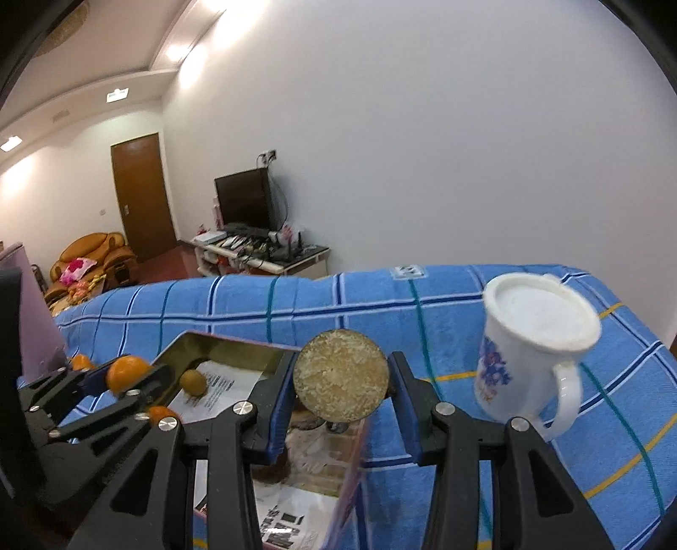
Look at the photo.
pixel x=245, y=104 depth estimate ... 155.1 cm
pixel x=147, y=210 z-depth ... 322.8 cm
estimated 3D distance, pixel x=439, y=157 to pixel x=298, y=479 ... 117.2 cm
